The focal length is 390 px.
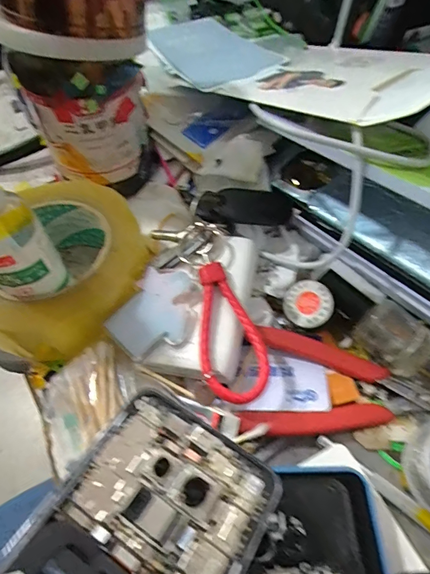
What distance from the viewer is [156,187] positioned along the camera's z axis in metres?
0.333

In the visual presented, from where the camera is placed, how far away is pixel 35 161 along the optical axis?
380mm

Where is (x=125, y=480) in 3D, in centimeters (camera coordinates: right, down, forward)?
(-3.6, 7.8, 15.7)

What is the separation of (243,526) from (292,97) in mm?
248

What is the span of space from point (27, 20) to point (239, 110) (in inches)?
6.71

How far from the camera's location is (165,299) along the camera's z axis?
241 millimetres

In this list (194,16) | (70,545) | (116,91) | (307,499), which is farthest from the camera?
(194,16)

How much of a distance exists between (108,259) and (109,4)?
165mm

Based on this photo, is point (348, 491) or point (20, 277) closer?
point (348, 491)

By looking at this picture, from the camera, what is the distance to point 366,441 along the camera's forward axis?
22.2 centimetres

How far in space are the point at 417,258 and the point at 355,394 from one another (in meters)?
0.090

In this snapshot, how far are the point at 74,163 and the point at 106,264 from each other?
106 mm

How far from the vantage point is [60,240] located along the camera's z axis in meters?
0.304

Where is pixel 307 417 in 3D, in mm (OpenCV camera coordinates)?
(52, 73, 217)

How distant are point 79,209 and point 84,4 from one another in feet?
0.433

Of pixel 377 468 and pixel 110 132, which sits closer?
pixel 377 468

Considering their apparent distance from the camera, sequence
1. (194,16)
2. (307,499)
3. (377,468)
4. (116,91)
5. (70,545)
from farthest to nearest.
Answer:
(194,16) → (116,91) → (377,468) → (307,499) → (70,545)

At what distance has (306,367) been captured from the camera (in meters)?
0.240

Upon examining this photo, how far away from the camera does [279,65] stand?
30.9 centimetres

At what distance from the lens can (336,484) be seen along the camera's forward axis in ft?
0.626

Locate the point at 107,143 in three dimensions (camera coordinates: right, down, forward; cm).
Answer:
(-8.1, -10.8, 29.2)

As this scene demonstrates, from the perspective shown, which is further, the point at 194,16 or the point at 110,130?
the point at 194,16

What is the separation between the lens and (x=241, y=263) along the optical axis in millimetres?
260
